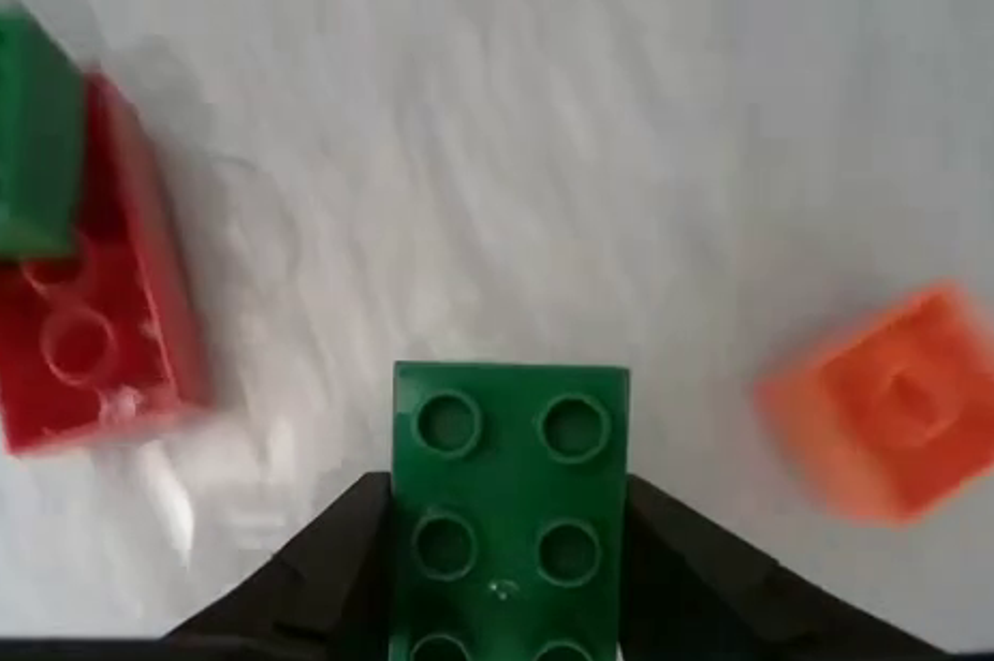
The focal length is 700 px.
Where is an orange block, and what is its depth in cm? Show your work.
Location: (902, 402)
Edges: (850, 330), (955, 492)
Size in the image = sqrt((955 - 850)^2 + (492 - 330)^2) = 193 px
Actual size: about 3.4 cm
Depth = focal length * actual size / size in the image = 700 * 3.4 / 193 = 12.3 cm
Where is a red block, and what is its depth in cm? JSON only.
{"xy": [76, 322], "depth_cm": 12.2}
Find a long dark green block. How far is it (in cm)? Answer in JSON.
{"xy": [507, 563], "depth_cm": 9.0}
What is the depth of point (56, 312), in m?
0.12
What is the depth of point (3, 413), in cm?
12.0
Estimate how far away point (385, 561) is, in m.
0.09
